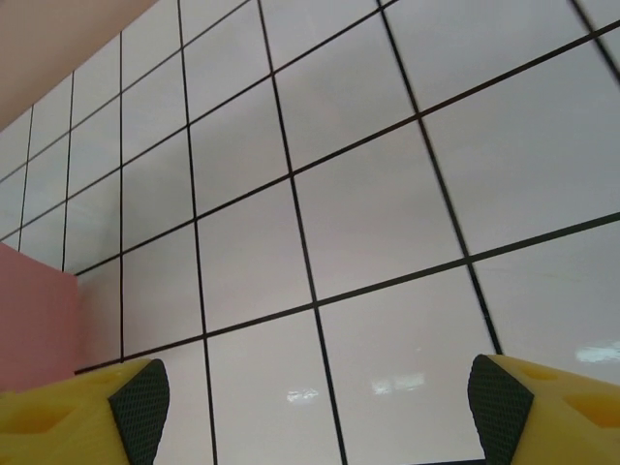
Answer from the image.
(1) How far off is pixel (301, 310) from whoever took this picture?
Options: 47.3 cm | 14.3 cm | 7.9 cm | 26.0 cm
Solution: 26.0 cm
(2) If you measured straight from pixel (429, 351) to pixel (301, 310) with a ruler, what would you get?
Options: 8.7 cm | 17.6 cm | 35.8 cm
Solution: 8.7 cm
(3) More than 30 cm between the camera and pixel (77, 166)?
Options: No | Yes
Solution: Yes
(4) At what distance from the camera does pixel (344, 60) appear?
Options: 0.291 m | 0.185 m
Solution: 0.291 m
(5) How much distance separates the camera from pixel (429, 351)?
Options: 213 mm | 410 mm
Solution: 213 mm
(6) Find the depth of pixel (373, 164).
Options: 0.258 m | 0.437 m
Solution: 0.258 m
